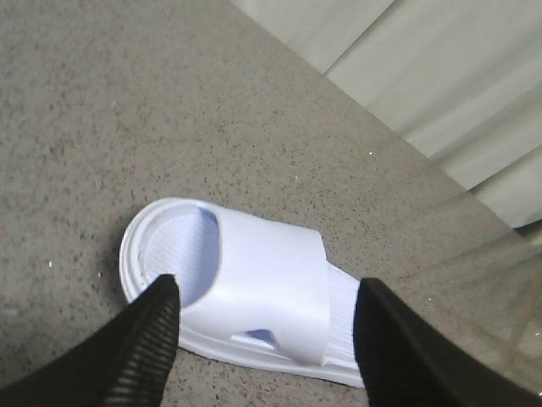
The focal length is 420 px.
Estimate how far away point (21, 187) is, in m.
0.228
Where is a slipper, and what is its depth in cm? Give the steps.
Position in the image: (266, 305)
Edges: (229, 362), (265, 219)
Size in pixels = √((265 - 229)² + (362 - 219)²) = 147 px
Physical size ≈ 9.0 cm
Depth = focal length · physical size / size in pixels = 420 · 9.0 / 147 = 25.7 cm
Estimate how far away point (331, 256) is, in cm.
38.8
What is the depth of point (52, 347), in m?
0.199
